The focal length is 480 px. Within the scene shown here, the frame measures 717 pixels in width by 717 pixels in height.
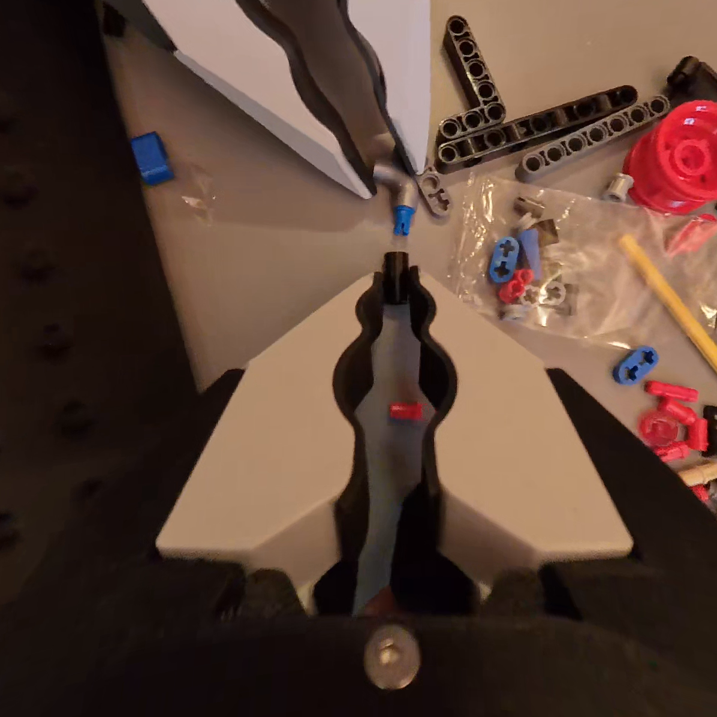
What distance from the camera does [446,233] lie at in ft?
0.503

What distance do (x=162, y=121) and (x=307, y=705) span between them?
0.164 meters

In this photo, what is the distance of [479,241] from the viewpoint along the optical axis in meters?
0.152

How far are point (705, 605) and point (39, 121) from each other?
0.181 meters

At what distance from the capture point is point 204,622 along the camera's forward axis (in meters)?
0.060

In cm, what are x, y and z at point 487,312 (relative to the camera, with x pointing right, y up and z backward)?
(4.3, 1.6, -15.3)

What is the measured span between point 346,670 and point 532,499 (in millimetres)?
34

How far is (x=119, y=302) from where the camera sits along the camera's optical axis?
13.9 cm

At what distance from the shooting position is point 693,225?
0.142 m

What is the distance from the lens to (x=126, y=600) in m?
0.063

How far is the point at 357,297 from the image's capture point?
0.384 feet

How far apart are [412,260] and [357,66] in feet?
0.227

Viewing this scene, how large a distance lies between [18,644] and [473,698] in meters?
0.050

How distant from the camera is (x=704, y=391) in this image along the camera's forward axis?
0.150 m

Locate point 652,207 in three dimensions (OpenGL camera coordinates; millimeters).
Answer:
(98, 50, -148)

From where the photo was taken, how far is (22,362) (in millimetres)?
135

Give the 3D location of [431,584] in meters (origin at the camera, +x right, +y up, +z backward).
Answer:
(0.023, -0.066, -0.149)
